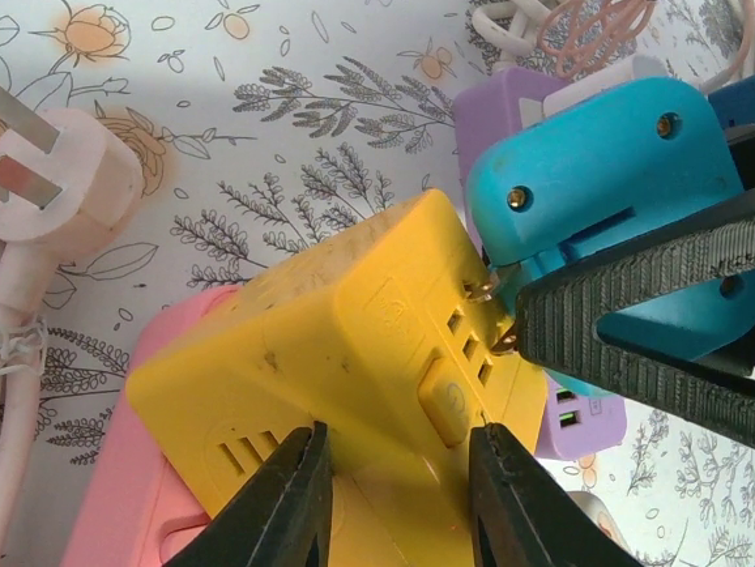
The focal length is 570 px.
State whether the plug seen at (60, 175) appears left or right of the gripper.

left

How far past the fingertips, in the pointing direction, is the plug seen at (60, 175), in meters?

0.055 meters ahead.

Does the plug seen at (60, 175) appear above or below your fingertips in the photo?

The plug seen at (60, 175) appears above the fingertips in the photo.

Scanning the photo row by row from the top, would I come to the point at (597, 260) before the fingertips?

Yes.

